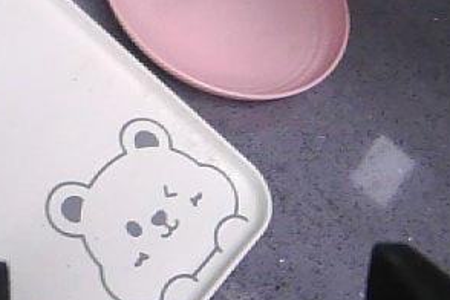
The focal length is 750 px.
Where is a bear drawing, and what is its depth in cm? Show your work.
Position in the image: (149, 219)
Edge pixels: (96, 172), (205, 266)
Size in pixels = √((205 − 96)² + (266 − 172)²) = 144 px
Physical size ≈ 8.9 cm
Depth = focal length × physical size / size in pixels = 750 × 8.9 / 144 = 46.4 cm
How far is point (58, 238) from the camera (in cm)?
44.5
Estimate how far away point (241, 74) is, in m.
0.549
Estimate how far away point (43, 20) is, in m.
0.514
